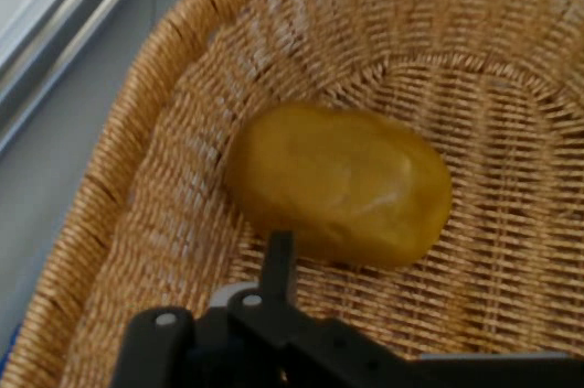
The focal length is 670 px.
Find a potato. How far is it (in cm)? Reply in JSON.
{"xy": [349, 180], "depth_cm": 25.3}
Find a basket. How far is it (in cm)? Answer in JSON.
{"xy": [494, 18], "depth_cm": 32.2}
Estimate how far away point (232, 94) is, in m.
0.308
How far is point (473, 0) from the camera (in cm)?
32.1
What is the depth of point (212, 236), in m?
0.295
